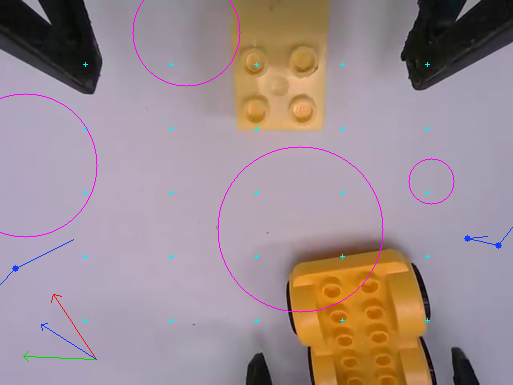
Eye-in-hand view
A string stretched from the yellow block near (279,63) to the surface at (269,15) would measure 15 mm.
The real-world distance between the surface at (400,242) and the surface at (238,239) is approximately 80 mm.
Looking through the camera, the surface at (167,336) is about 204 mm away.
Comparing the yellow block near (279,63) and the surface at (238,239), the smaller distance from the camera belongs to the yellow block near (279,63).
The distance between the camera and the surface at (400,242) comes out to 152 mm.
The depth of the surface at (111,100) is 139 mm.
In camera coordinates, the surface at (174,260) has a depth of 175 mm.
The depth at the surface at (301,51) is 100 mm.
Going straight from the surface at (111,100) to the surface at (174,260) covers 89 mm.
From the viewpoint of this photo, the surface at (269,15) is 99 mm away.
